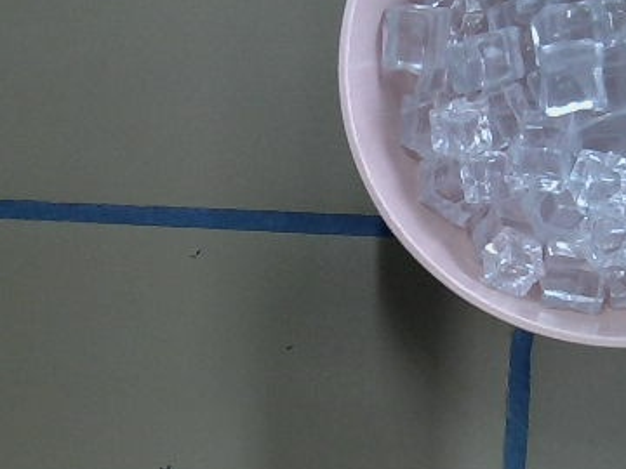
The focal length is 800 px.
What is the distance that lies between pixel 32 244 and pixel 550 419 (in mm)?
271

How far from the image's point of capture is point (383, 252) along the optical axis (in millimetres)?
383

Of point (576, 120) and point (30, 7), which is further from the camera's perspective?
point (30, 7)

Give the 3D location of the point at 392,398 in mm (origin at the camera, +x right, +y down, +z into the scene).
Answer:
(37, 77, 373)

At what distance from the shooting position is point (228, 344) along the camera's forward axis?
1.298 feet

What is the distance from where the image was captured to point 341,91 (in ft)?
0.978

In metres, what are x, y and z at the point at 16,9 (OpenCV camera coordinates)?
(-0.151, -0.115, 0.443)

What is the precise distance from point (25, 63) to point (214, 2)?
104mm

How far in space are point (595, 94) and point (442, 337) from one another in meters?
0.133

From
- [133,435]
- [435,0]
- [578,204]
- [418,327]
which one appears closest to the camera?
[578,204]

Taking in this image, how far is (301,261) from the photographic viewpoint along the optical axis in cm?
39.2

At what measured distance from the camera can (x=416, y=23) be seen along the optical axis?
0.324 meters

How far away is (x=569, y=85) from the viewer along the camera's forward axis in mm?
302

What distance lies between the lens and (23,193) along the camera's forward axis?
431 millimetres

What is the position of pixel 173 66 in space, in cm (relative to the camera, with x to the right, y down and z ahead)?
(-6.9, -8.3, 41.9)

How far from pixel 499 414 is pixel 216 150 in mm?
188

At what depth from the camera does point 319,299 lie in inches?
15.25

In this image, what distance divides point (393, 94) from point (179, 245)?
0.141 metres

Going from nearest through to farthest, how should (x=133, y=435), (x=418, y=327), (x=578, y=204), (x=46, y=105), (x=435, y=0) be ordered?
(x=578, y=204) < (x=435, y=0) < (x=418, y=327) < (x=133, y=435) < (x=46, y=105)

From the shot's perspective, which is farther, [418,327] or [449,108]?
[418,327]

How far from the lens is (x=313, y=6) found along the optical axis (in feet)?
1.328

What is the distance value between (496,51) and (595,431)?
174 mm
